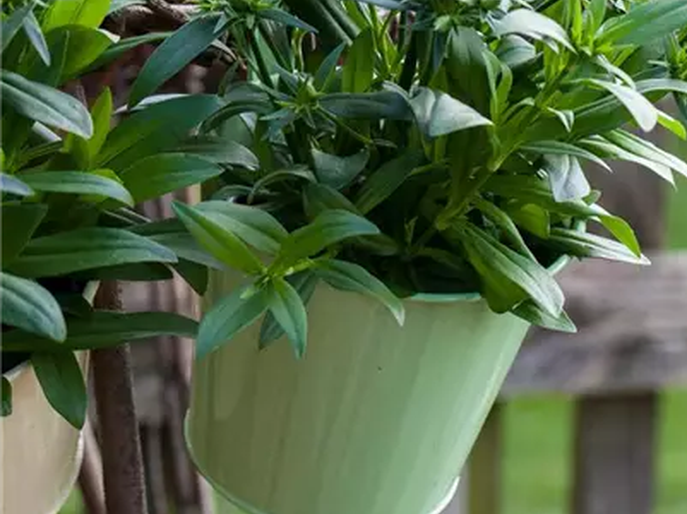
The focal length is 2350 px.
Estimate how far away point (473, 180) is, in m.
0.822
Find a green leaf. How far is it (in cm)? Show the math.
Pixel: (86, 252)
Edge pixels: (7, 264), (170, 251)
Apparent size = √((170 - 7)² + (264 - 251)²) = 164 px
Physical size ≈ 5.5 cm
Distance = focal length · physical size / apparent size = 2350 · 5.5 / 164 = 78.8 cm
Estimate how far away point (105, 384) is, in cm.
89.4
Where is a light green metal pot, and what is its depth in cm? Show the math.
Pixel: (352, 413)
Edge pixels: (194, 461), (513, 358)
Apparent size = √((513 - 194)² + (461 - 358)²) = 335 px
Physical size ≈ 12.3 cm
Distance = focal length · physical size / apparent size = 2350 · 12.3 / 335 = 86.3 cm
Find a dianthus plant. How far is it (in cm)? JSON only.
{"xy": [441, 23], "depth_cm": 77.6}
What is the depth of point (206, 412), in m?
0.887
